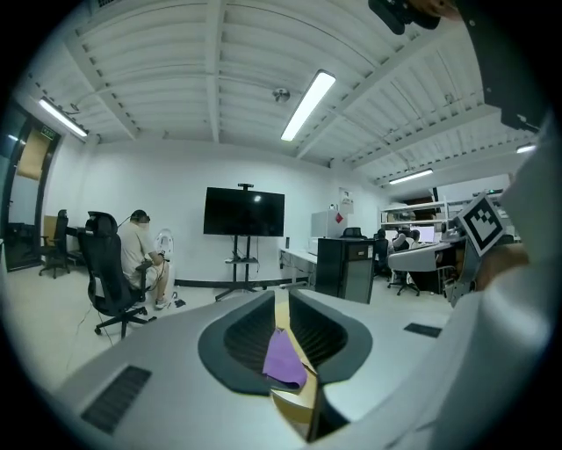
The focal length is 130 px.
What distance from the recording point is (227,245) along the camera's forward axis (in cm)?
310.1

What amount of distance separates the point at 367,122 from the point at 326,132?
3.500 ft

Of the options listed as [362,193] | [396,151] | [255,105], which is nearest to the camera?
[255,105]

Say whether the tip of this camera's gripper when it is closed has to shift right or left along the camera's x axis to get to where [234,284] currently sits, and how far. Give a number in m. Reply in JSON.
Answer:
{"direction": "left", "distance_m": 1.130}

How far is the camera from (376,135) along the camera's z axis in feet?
9.310

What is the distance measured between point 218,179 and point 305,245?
10.025ft

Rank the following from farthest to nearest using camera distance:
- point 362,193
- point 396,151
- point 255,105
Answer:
point 362,193 > point 396,151 > point 255,105

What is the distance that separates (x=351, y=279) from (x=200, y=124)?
4.454 m

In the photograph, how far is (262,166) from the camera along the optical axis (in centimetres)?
366.7

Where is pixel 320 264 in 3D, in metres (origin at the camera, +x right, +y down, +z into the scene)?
(0.468, 0.578, 1.574)

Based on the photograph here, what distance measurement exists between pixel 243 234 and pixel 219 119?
112.57 inches

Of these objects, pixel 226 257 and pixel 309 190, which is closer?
pixel 226 257

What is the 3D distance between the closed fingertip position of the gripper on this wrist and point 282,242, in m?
3.522

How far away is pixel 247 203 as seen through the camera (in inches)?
106.26

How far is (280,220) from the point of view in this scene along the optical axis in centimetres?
290.3

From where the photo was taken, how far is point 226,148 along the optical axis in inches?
131.32

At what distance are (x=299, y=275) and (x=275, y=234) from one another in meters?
1.727

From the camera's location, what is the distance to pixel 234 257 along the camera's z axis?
253.2 cm

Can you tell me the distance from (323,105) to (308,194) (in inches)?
98.60

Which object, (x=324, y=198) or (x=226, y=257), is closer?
(x=226, y=257)

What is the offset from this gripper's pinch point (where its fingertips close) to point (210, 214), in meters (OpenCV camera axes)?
(-1.468, -0.134, 2.329)

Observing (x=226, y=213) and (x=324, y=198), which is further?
(x=324, y=198)

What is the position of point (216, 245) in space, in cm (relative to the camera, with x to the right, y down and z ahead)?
(-164.5, 67.8, 300.4)

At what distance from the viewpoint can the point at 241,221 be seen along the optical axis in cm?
263.1

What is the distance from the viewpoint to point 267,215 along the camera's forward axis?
9.247ft

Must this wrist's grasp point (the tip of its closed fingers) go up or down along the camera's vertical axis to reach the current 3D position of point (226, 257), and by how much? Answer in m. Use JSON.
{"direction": "down", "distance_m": 0.915}

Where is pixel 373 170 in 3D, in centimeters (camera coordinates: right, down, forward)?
(380.8, -199.4, 480.0)
